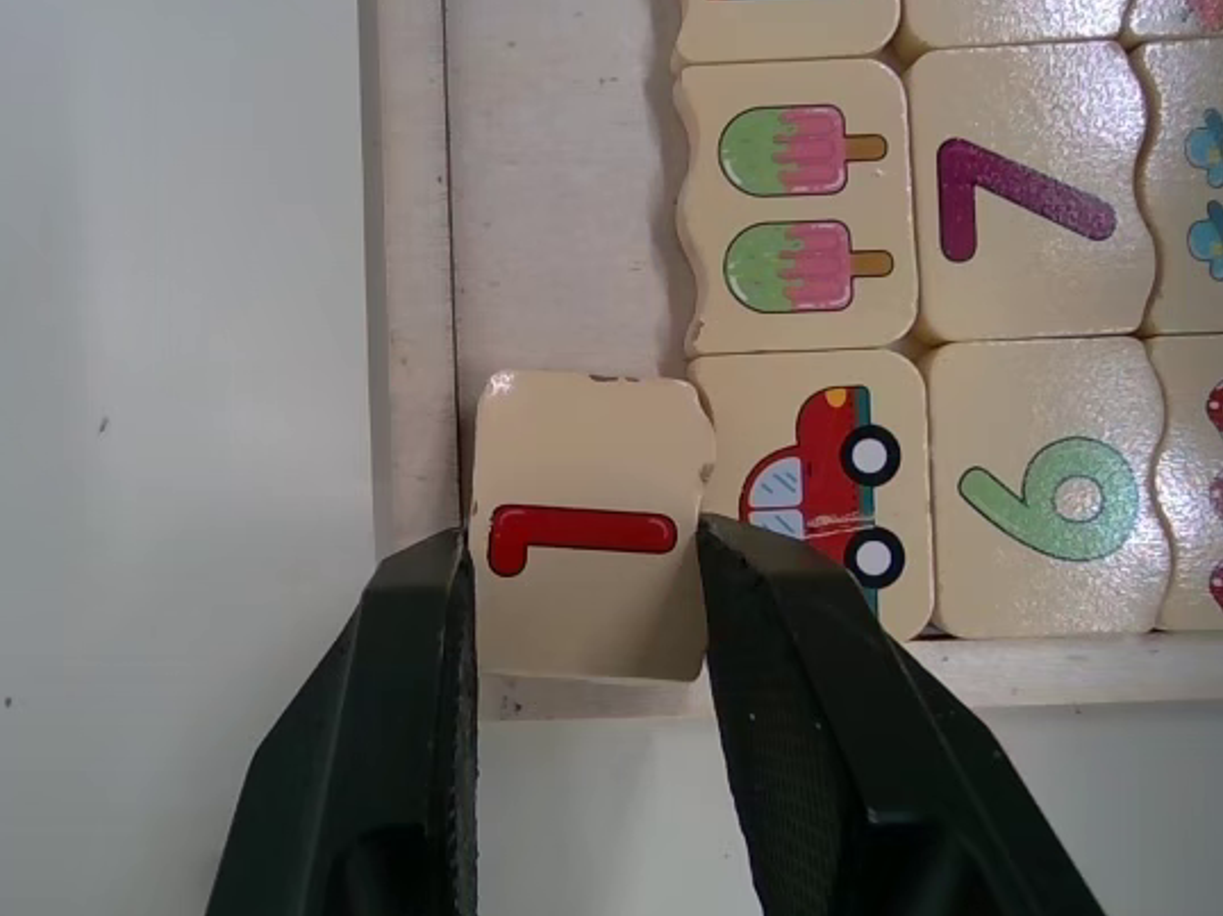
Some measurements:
- gripper aperture needed for the small tile at [1042, 426]? Don't use digits.
- one inch
